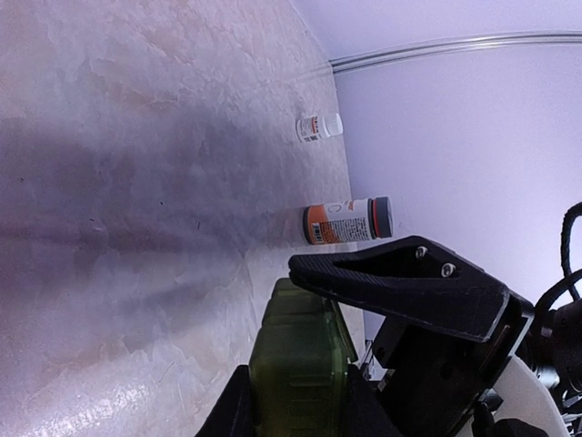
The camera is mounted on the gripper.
Q1. Longest side of the smaller white bottle — how long?
A. 2.9 centimetres
B. 6.2 centimetres
C. 13.2 centimetres
A1. B

